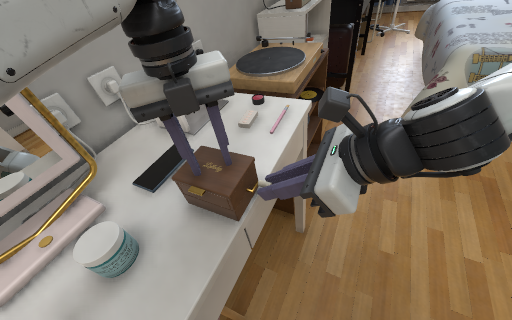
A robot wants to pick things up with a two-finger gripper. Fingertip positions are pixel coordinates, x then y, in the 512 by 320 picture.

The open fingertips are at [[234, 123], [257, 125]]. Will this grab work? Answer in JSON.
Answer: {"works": true}

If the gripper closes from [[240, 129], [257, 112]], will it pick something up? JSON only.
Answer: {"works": true}

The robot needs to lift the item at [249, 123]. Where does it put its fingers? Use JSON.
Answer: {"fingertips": [[235, 123], [263, 113]]}

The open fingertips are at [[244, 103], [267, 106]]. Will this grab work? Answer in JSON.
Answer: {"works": false, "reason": "slips"}

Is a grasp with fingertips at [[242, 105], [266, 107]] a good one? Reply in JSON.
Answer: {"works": false, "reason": "misses"}

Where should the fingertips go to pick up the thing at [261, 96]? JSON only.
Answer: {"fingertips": [[249, 102], [267, 99]]}

